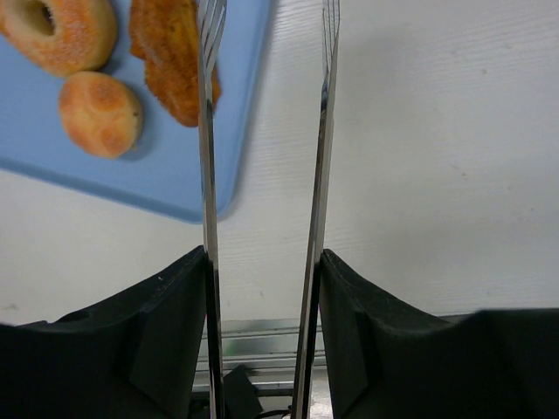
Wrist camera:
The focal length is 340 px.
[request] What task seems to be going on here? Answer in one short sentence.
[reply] A gripper seems to be picking up or placing bread-like items.
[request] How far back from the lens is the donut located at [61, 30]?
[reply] 23.8 cm.
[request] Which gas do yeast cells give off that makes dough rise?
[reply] Carbon dioxide
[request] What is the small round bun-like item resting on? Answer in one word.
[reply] Tray
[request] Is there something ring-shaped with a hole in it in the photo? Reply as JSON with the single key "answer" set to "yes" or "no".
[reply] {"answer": "yes"}
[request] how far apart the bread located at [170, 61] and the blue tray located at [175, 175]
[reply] 9.3 cm.
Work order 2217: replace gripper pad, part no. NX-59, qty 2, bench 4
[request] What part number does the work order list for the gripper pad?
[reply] NX-59
